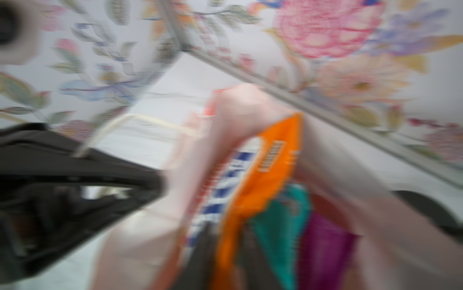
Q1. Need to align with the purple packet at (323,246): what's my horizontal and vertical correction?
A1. 3.7 inches to the right, 2.6 inches down

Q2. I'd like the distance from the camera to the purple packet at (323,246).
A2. 6.0 inches

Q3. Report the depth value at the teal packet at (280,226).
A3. 4.5 inches

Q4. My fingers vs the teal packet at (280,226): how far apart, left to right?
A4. 1.6 inches to the right

